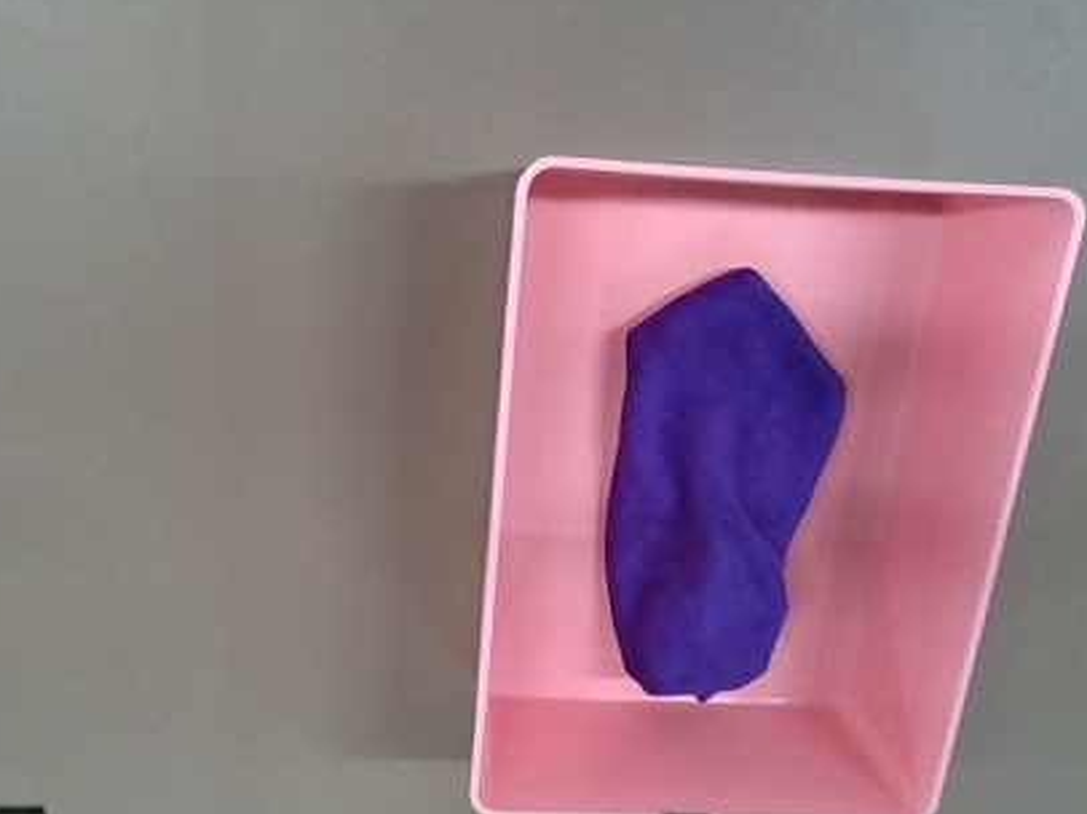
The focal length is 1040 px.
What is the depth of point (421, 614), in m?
0.593
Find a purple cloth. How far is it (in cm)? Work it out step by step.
Pixel: (734, 400)
Opposite edges: (698, 696), (747, 270)
Apparent span = √((747 − 698)² + (696 − 270)²) = 429 px
Real span ≈ 23.1 cm
Distance from the camera = focal length × real span ÷ apparent span = 1040 × 23.1 ÷ 429 = 56.0 cm
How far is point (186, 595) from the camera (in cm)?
58.4
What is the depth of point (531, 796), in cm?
53.2
